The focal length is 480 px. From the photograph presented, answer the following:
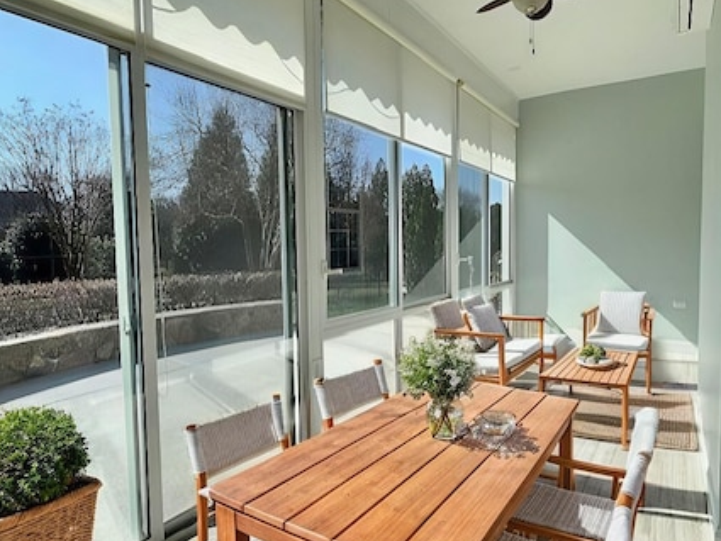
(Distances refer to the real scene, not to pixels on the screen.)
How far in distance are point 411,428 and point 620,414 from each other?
2.64 metres

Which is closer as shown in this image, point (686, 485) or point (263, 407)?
point (263, 407)

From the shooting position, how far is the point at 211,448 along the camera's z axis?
5.29 feet

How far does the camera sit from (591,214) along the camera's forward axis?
5340 millimetres

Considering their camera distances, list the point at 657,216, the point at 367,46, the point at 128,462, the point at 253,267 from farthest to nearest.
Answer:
the point at 657,216 → the point at 367,46 → the point at 253,267 → the point at 128,462

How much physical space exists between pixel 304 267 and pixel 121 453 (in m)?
1.26

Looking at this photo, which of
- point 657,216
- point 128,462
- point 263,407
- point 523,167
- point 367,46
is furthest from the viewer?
point 523,167

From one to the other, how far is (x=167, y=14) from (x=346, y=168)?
1.38m

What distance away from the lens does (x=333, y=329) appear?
3.06 m

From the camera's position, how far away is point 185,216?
7.74ft

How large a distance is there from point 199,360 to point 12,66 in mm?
1368

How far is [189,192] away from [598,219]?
15.3ft

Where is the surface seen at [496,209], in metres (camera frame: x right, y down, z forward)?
(1.70, -0.76, 5.71)

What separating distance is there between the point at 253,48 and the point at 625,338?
13.1 feet

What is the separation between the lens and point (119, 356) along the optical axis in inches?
83.7

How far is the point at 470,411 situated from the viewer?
75.2 inches

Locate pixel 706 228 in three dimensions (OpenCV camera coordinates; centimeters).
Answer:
(236, -29, 296)

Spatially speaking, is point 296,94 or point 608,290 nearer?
point 296,94

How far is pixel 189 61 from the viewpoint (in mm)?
2246

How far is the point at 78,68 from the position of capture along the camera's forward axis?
1.98 meters

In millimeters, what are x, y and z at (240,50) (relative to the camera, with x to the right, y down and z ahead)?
(-572, -1086, 2424)

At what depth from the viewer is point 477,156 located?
16.2ft
